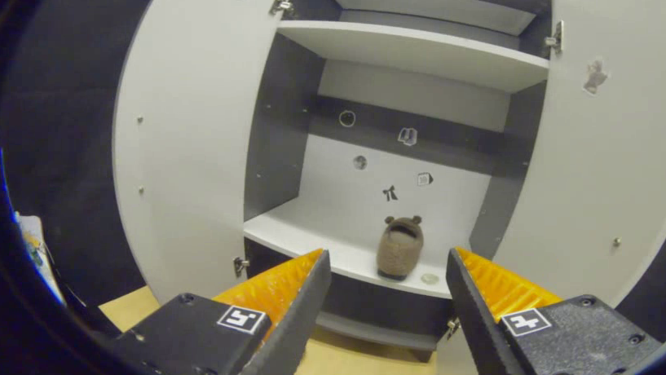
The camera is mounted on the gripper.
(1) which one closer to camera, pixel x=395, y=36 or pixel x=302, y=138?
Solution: Pixel x=395, y=36
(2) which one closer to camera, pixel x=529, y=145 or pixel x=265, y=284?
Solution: Pixel x=265, y=284
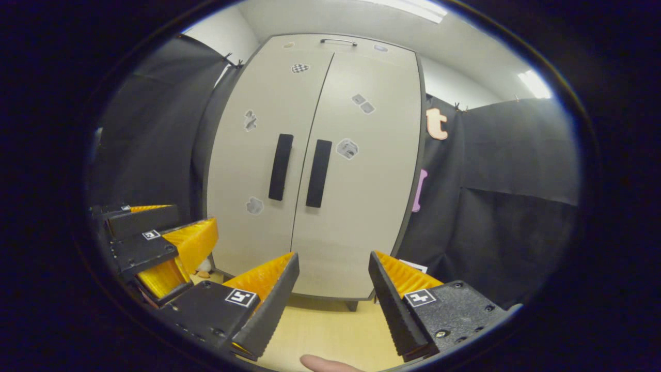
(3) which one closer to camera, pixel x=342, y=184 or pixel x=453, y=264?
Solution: Pixel x=342, y=184
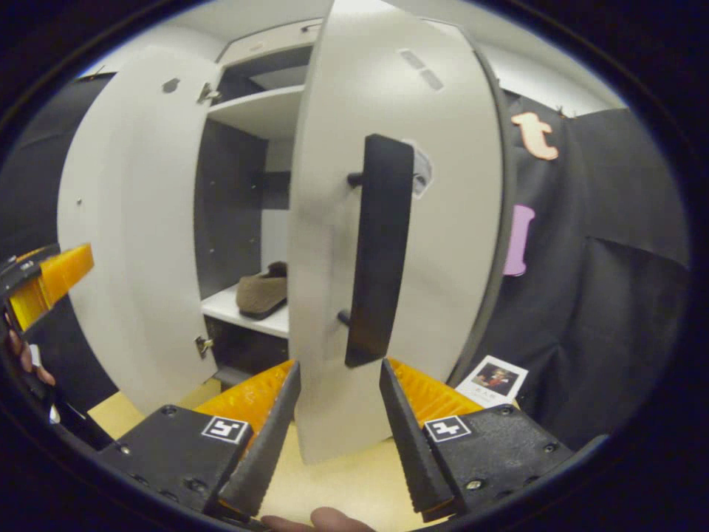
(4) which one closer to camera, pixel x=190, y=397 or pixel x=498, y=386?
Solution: Pixel x=190, y=397
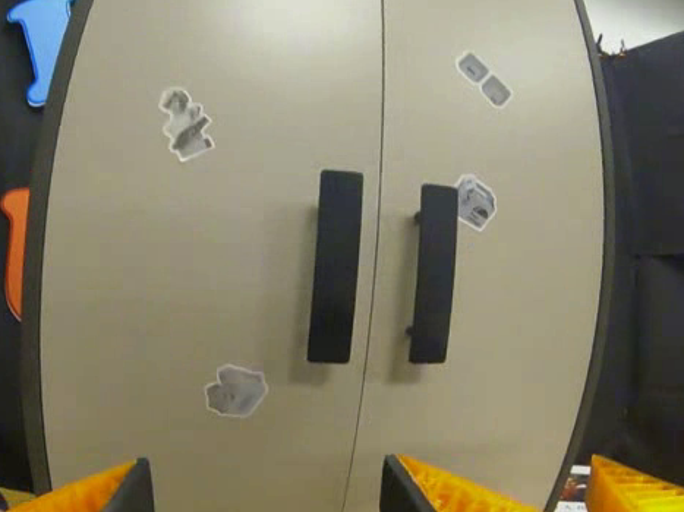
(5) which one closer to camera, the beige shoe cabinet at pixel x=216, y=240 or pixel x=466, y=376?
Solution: The beige shoe cabinet at pixel x=216, y=240
